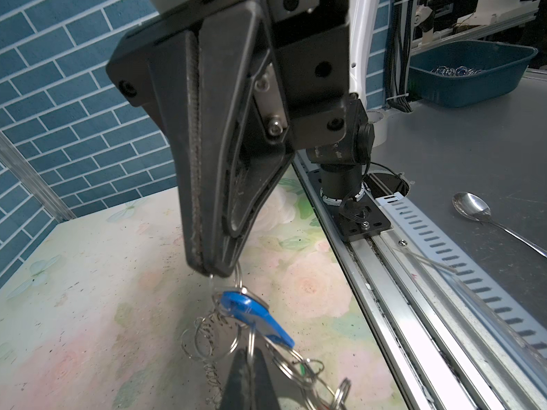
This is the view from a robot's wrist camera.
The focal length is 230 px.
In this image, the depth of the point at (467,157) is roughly 0.45 m.
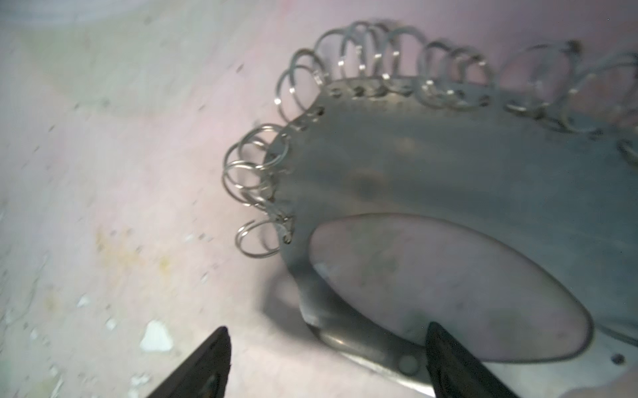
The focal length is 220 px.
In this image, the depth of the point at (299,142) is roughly 0.11 m.
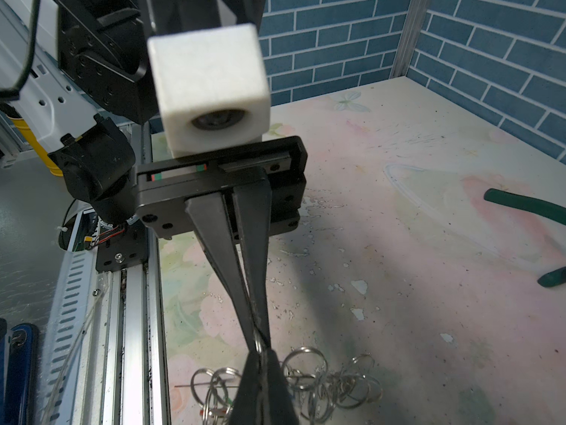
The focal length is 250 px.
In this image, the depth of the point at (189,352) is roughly 0.28 m.
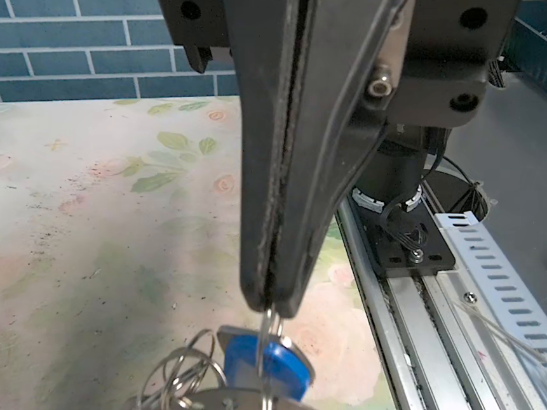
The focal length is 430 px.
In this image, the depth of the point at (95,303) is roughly 0.34 m.
